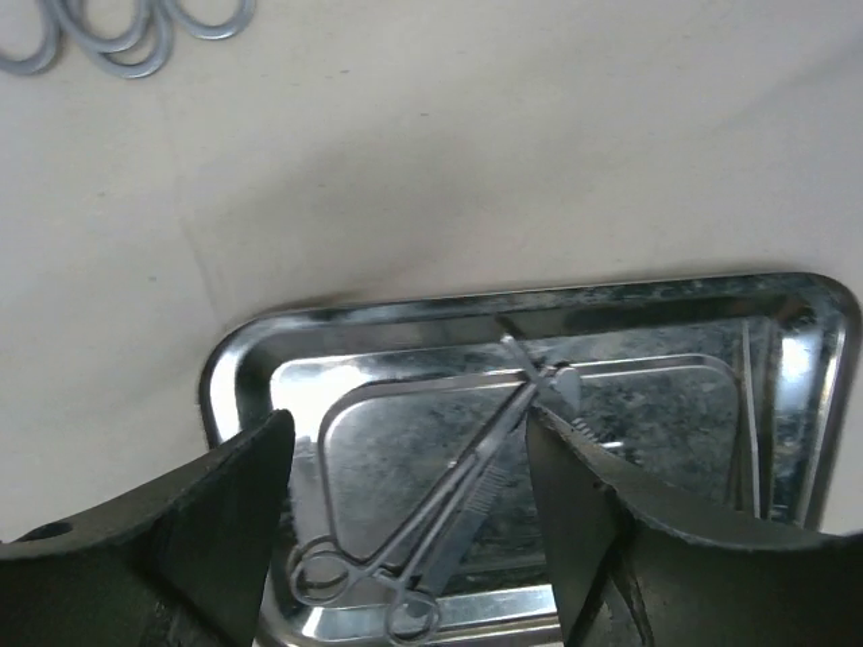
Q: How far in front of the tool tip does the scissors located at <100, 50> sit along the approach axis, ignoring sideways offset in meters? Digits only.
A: 0.081
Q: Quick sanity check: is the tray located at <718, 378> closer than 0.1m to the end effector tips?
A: no
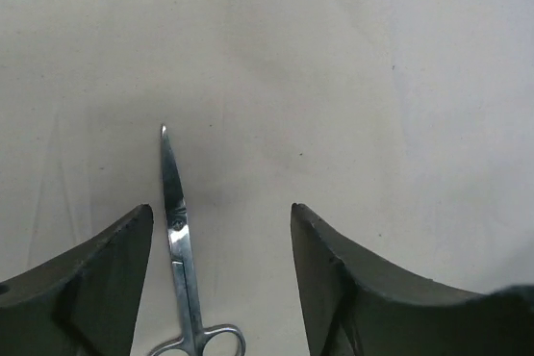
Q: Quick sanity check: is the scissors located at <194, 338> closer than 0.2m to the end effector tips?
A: yes
